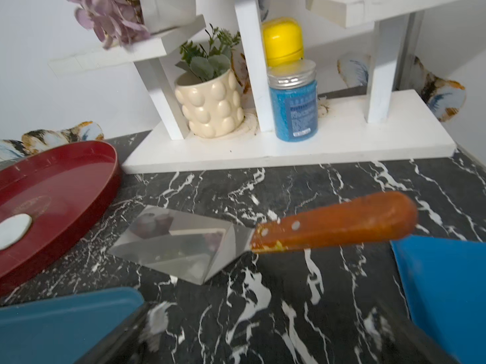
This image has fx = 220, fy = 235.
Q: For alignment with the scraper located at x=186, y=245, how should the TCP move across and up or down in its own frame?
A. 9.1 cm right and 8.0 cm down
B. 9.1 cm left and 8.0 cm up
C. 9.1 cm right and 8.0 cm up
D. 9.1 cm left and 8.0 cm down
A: D
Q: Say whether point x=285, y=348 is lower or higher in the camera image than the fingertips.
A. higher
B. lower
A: B
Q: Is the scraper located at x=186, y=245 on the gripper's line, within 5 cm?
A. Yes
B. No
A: B
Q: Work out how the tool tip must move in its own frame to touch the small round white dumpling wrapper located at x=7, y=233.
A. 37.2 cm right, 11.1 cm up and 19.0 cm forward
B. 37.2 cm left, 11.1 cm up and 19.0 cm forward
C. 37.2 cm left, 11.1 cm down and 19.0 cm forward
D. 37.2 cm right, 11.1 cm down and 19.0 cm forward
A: C
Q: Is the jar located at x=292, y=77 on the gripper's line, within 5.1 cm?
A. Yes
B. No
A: B
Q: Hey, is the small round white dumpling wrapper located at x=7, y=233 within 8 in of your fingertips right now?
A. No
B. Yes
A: A
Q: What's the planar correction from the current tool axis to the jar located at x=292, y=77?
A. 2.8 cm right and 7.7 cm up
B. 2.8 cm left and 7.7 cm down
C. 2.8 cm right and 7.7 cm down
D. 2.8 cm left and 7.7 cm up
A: A
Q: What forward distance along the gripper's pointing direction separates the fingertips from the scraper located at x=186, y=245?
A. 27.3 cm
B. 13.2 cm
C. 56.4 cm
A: B
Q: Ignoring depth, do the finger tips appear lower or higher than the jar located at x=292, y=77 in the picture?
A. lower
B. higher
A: A
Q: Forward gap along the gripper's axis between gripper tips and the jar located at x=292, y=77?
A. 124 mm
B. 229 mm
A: B
